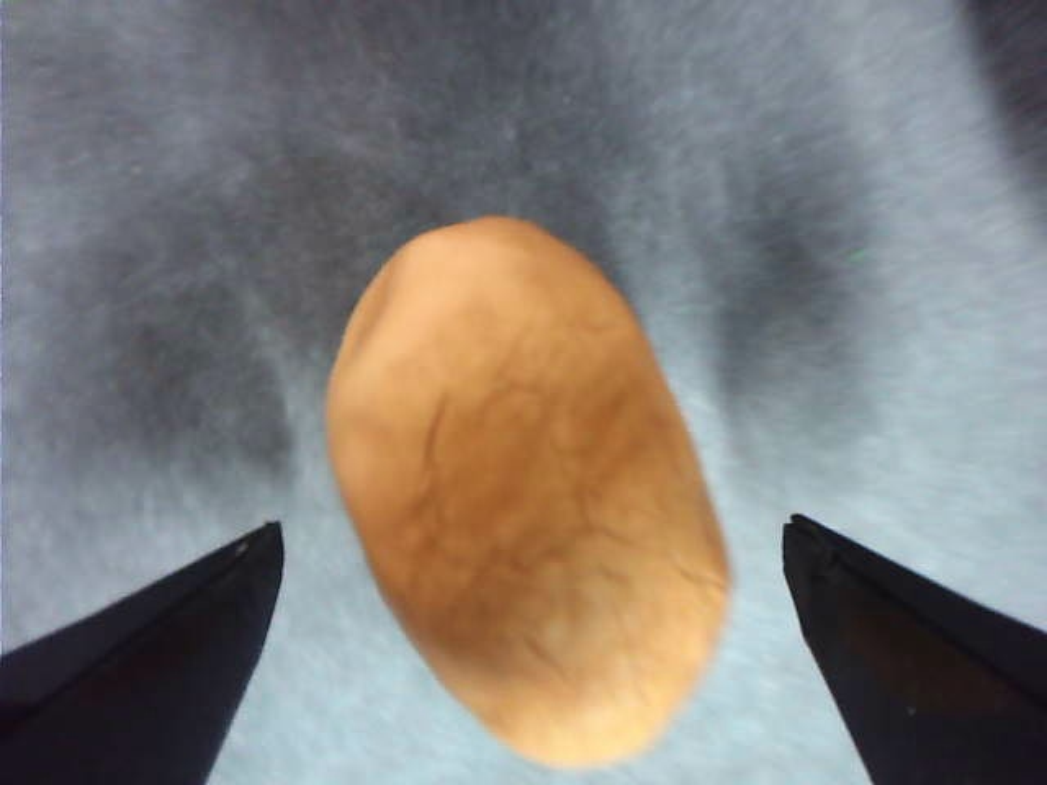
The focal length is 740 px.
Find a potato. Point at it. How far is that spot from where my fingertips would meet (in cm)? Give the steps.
Where the fingertips would meet: pixel (535, 543), depth ≈ 13.3 cm
Potato: pixel (527, 493), depth ≈ 11.0 cm
Forward = object depth − fingertip depth = 11.0 − 13.3 = -2.3 cm
Right of the fingertips ≈ -0.1 cm
Down from the fingertips ≈ -1.2 cm
Total distance = √(forward² + right² + down²) = √((-2.3)² + (-0.1)² + (-1.2)²) = 2.6 cm
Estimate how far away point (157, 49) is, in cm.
14.8
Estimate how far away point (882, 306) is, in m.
0.17
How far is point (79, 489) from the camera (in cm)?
15.4
